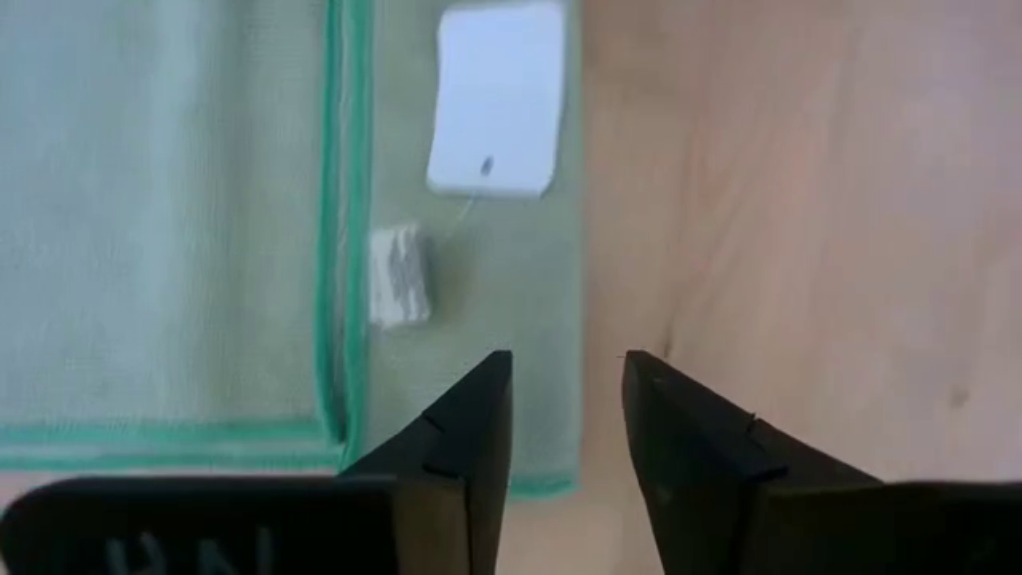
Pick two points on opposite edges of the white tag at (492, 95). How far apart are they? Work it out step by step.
Real size ≈ 3.6 cm
Opposite edges: (438, 91), (564, 102)
Size in pixels = √((564 − 438)² + (102 − 91)²) = 126 px
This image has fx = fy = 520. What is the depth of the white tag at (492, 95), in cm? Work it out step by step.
Depth = focal length × real size / size in pixels = 520 × 3.6 / 126 = 14.9 cm
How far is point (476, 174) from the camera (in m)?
0.15
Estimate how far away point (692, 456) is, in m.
0.07
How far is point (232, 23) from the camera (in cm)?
16.2
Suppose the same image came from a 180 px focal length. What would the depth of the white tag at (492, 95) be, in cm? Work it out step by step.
Depth = focal length × real size / size in pixels = 180 × 3.6 / 126 = 5.1 cm
